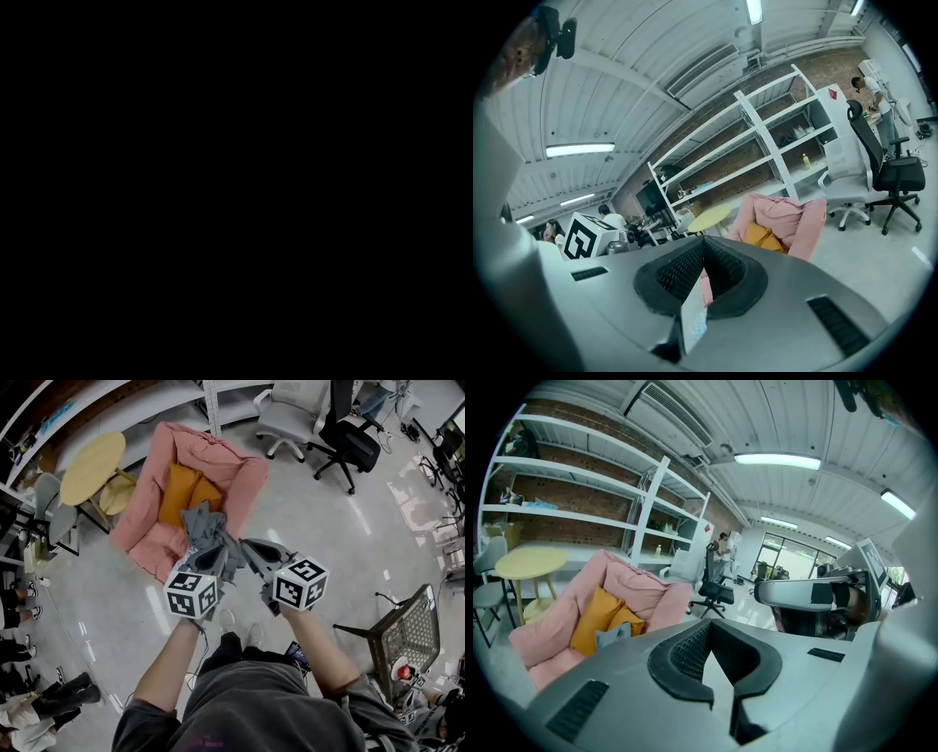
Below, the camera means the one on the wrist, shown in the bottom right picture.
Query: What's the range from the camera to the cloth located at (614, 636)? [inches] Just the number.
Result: 10.5
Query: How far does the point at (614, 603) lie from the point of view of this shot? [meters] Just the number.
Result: 0.434
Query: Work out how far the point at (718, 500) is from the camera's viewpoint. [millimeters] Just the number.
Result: 3323
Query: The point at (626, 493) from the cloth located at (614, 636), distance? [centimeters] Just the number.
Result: 193.4
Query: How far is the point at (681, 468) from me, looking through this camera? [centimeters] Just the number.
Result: 191.8
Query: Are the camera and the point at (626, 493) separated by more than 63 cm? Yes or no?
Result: yes
